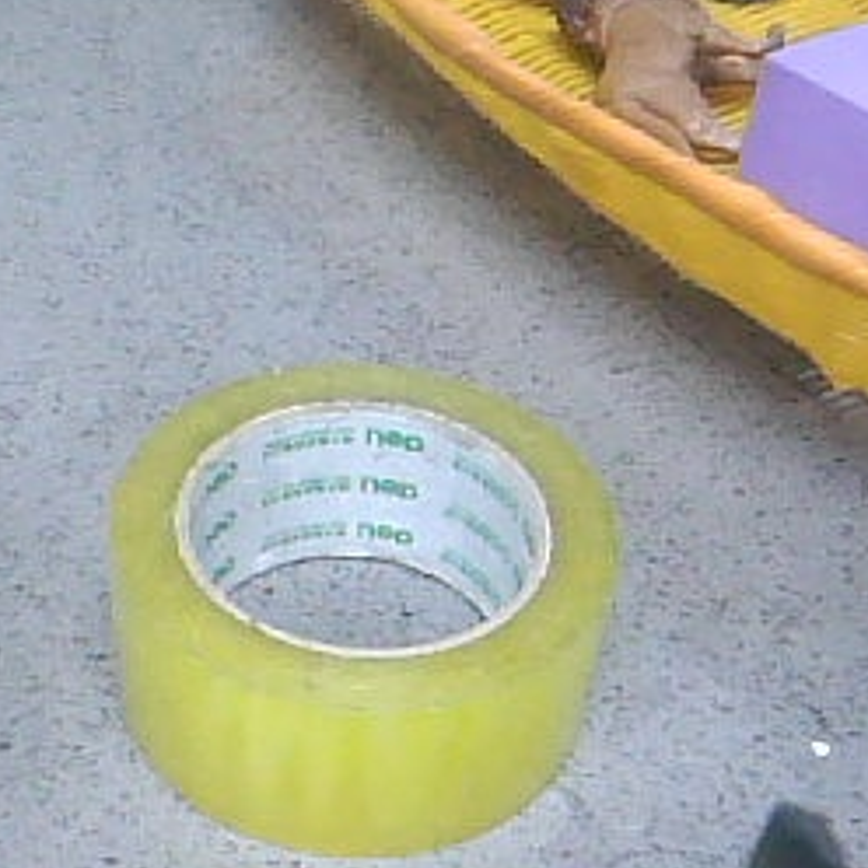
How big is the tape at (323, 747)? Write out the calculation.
Real size ~ 10.2 cm
Edges: (117, 609), (607, 609)
Size in pixels = 607 - 117 = 490 px
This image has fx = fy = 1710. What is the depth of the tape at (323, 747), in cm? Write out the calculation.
Distance = focal length * real size / size in pixels = 1710 * 10.2 / 490 = 35.6 cm
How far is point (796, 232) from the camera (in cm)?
41.3
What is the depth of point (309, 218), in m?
0.535
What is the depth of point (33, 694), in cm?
39.5
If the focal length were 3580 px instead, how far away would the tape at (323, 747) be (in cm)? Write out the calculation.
Distance = focal length * real size / size in pixels = 3580 * 10.2 / 490 = 74.5 cm
